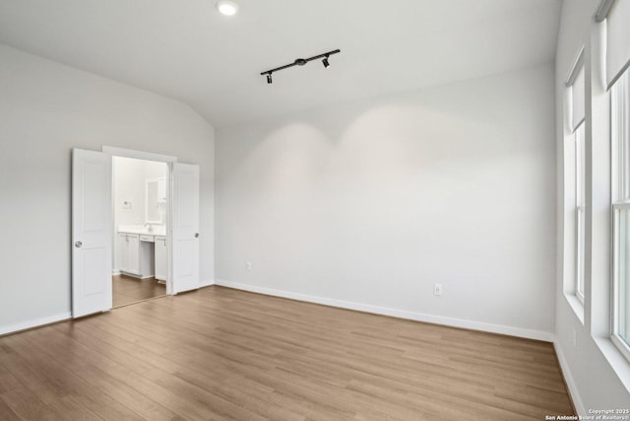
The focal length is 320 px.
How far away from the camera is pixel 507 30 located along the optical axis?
3.01 m

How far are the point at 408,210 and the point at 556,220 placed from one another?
150 centimetres

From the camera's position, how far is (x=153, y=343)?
3229 millimetres

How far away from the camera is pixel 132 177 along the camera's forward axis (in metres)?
7.08

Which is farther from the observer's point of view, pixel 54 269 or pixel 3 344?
pixel 54 269

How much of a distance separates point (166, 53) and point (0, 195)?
2382 millimetres

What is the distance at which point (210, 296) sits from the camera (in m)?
5.10

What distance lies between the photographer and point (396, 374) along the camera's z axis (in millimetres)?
2623

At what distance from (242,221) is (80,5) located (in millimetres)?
3475

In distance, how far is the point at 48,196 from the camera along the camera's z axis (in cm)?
381

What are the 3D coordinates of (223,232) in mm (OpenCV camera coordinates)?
(-1662, 395, 5793)

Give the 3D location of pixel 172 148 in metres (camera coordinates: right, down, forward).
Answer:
(-2.34, -1.02, 5.21)

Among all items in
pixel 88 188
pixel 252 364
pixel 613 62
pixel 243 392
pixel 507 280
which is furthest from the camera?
pixel 88 188

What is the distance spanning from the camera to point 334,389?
2393 mm

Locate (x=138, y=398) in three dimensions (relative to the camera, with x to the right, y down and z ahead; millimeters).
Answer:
(-1262, 1343, 2266)

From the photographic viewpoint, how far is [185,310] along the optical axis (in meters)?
4.36

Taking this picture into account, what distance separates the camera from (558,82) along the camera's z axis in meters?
2.97

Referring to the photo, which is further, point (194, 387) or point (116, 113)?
point (116, 113)

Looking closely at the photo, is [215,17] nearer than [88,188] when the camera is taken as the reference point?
Yes

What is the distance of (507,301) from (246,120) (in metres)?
4.57

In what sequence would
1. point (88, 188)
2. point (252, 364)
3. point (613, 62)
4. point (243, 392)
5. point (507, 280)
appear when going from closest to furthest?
point (613, 62) → point (243, 392) → point (252, 364) → point (507, 280) → point (88, 188)

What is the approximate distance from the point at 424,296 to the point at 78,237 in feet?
14.4

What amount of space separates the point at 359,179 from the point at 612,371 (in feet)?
10.6
